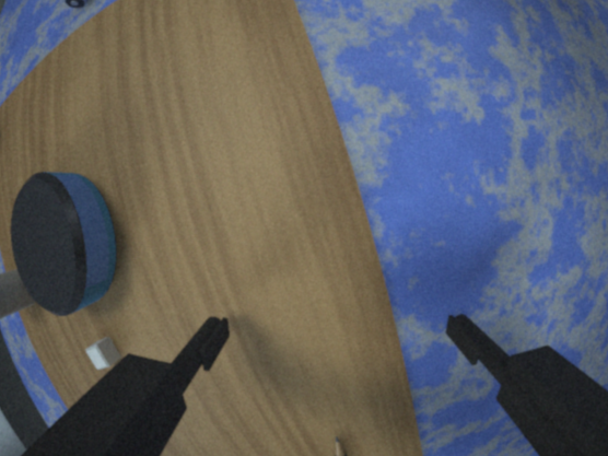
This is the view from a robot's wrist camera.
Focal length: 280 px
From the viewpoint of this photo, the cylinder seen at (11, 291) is 13.2 centimetres away.
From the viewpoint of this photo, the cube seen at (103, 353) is 14.0 centimetres away.
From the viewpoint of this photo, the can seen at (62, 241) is 10.9 centimetres away.
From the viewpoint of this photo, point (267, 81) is 12.8 centimetres away.
